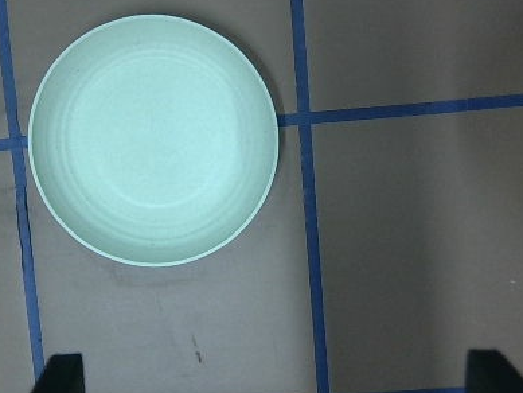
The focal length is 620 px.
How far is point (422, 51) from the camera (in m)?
0.502
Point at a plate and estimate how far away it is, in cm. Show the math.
Location: (155, 133)
Edge pixels: (153, 15), (153, 265)
Apparent size = 265 - 15 = 250 px
Physical size ≈ 20.1 cm
Depth = focal length × physical size / apparent size = 620 × 20.1 / 250 = 49.8 cm
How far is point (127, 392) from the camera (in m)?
0.537
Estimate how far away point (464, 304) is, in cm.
51.5
